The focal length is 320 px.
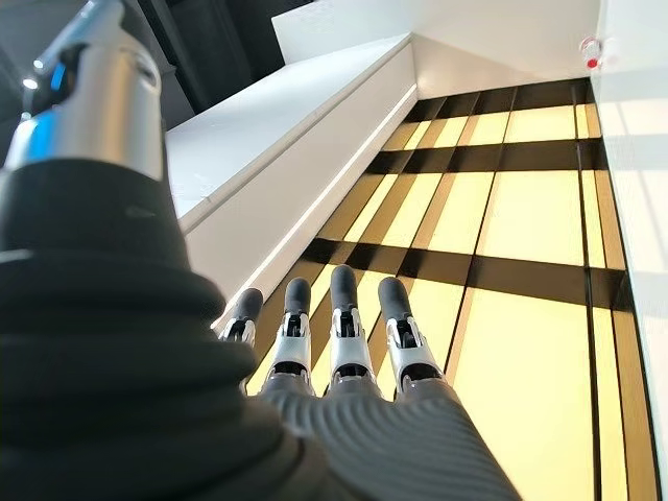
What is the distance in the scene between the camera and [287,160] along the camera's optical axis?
969 mm

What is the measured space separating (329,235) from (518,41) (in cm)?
123.6

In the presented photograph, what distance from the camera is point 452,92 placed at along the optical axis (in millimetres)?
1716

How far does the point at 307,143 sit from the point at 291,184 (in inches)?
5.91

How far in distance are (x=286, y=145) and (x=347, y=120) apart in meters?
0.36

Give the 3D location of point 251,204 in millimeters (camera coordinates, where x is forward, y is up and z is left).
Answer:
(867, 68, 156)

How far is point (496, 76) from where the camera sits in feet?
5.20

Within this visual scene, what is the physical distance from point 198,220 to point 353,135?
2.427 ft

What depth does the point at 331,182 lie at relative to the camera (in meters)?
1.16

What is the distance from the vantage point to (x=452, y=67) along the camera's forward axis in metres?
1.64

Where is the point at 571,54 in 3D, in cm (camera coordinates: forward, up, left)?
(140.5, 73.3, -110.0)

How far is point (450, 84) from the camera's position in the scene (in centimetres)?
169.4

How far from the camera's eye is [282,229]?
97.0cm

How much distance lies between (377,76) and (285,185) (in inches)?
28.81

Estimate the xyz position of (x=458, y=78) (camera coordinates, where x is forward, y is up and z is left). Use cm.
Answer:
(166.3, 75.2, -74.3)

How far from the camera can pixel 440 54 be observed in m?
1.63

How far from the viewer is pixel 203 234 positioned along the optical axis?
76.1 centimetres
